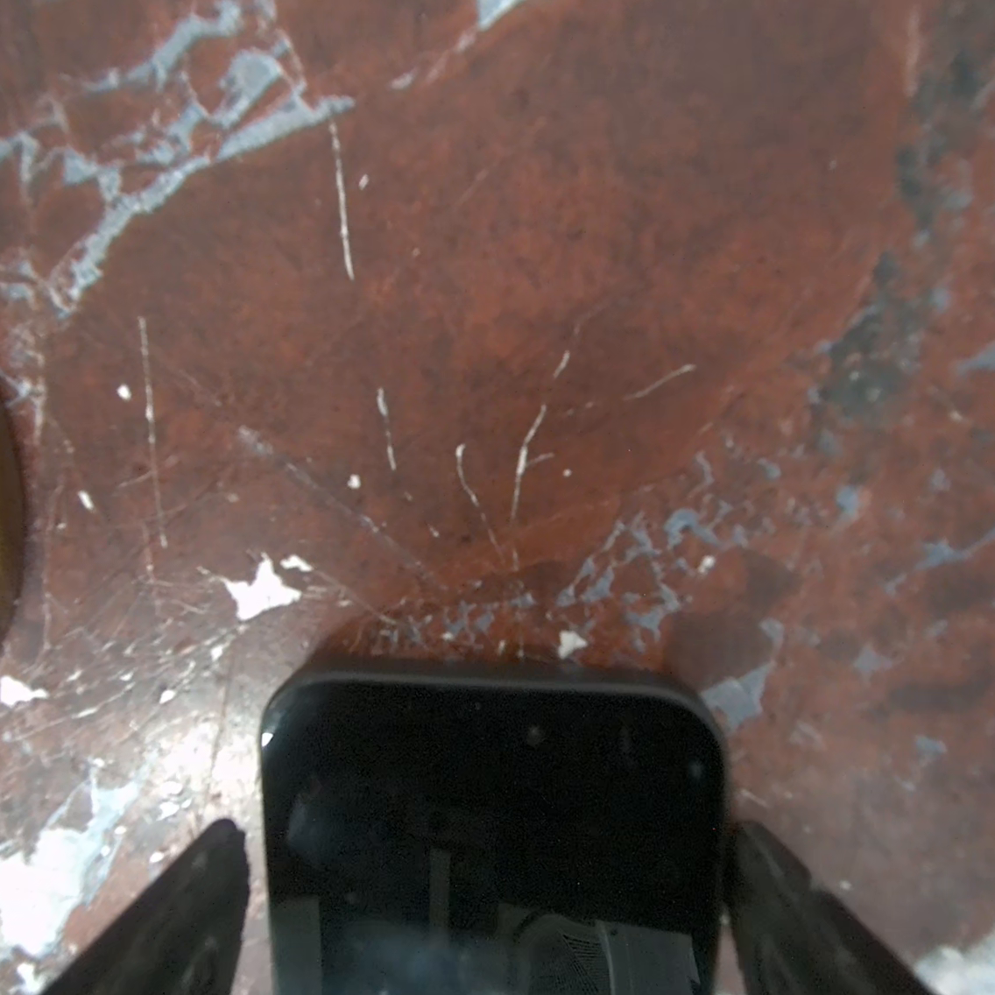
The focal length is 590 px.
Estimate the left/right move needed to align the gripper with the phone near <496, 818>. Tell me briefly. Should be 0.4cm right.
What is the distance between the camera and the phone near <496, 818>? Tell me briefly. Close to 9.0cm.
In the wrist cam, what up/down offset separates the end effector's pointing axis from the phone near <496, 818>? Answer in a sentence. Go 0.8cm up.
